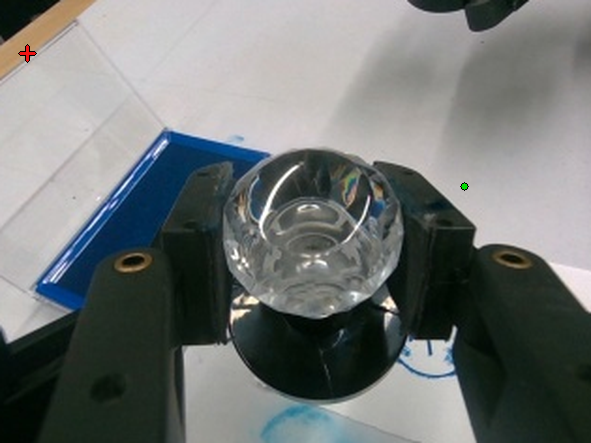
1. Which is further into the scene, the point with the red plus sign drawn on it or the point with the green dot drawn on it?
The point with the red plus sign drawn on it
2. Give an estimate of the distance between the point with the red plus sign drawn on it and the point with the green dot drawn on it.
About 461 millimeters
